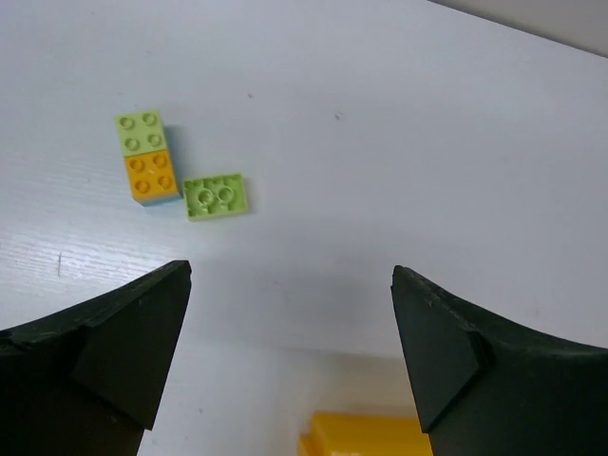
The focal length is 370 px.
Q1. Is the yellow lego at pixel [150, 173] closer to the image's left edge than to its right edge?
A) yes B) no
A1. A

Q2. If the gripper moved sideways into the yellow lego at pixel [150, 173], which side of the gripper, left or right, would trail behind the contact, as the camera sees it?
A) right B) left
A2. A

